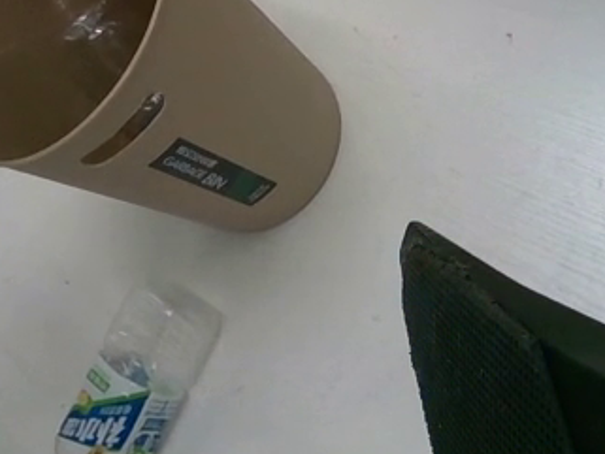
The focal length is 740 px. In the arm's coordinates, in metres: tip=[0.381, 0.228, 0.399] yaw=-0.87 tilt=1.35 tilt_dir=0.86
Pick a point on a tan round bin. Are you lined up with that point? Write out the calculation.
Tan round bin: at (114, 100)
Where the gripper would land if it went straight down: (569, 397)
Gap right in the image ≈ -0.154 m
Gap up in the image ≈ 0.135 m
Image right, in the arm's axes = (cos(yaw), sin(yaw)) = (cos(-0.87), sin(-0.87)) = (0.645, -0.764)
Image up, in the arm's axes = (-sin(yaw), cos(yaw)) = (0.764, 0.645)
Move = gap right * image right + gap up * image up = -0.154 * (0.645, -0.764) + 0.135 * (0.764, 0.645) = (0.004, 0.205) m
Goal = tip + move = (0.381, 0.228) + (0.004, 0.205) = (0.385, 0.433) m
Distance to move = sqrt(0.004^2 + 0.205^2) = 0.205 m
Lined up (within 0.02 m)? 0.205 >= 0.02, so no
